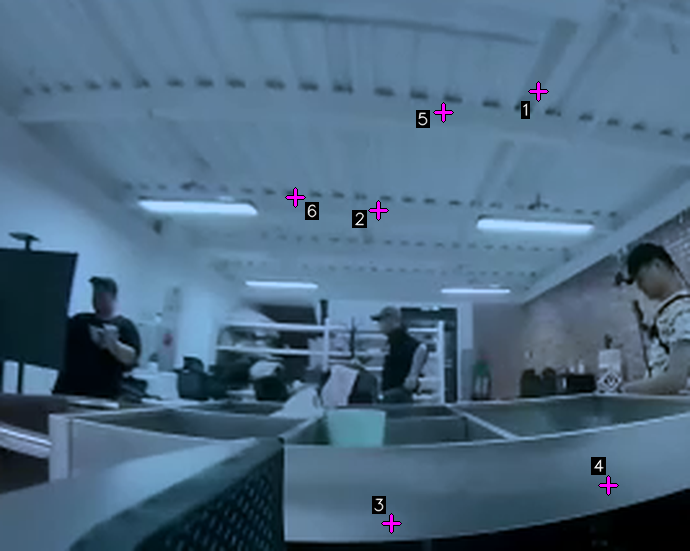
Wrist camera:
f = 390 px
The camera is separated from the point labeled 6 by fifteen feet.
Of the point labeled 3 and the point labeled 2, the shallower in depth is the point labeled 3.
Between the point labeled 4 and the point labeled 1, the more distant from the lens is the point labeled 1.
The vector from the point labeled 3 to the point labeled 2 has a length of fourteen feet.
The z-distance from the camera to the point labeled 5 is eight feet.
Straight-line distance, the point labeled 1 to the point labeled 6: ten feet.
